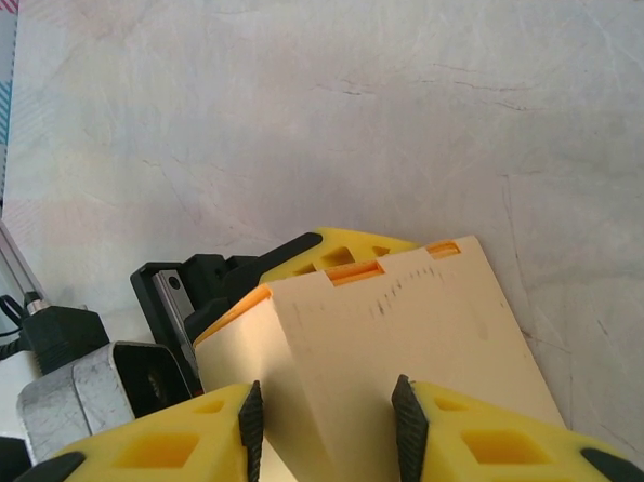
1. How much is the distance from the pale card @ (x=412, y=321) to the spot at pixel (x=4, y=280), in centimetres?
68.1
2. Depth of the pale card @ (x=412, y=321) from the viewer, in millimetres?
112
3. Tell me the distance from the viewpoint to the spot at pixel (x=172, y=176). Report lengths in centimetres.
29.9
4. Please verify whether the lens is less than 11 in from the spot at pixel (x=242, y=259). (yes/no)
Yes.
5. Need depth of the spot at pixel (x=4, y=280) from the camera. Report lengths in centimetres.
59.8
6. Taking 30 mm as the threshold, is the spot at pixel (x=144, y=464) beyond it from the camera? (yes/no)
Yes.
